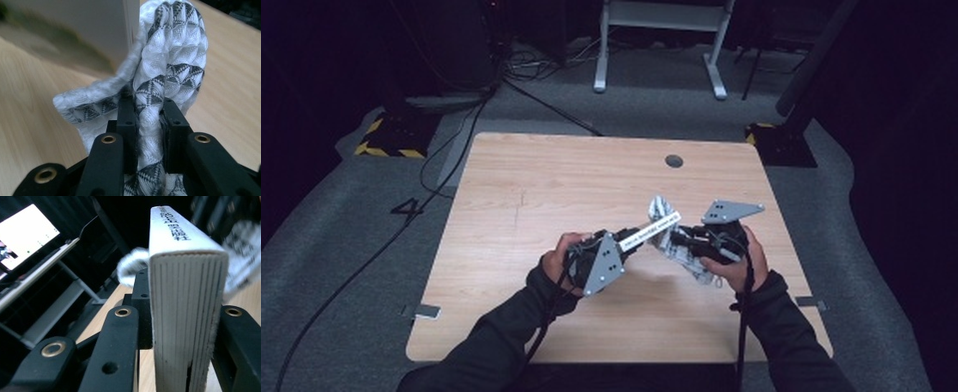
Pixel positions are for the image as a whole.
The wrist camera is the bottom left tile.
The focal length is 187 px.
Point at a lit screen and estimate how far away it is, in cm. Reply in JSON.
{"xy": [11, 237], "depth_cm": 160.7}
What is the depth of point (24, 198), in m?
1.829
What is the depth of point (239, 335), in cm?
6.3
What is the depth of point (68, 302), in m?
1.971
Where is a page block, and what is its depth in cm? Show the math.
Position in the image: (185, 292)
Opposite edges: (150, 299), (221, 299)
Span in pixels = 221 - 150 = 71 px
True span: about 2.2 cm
Depth = focal length * true span / span in pixels = 187 * 2.2 / 71 = 5.8 cm
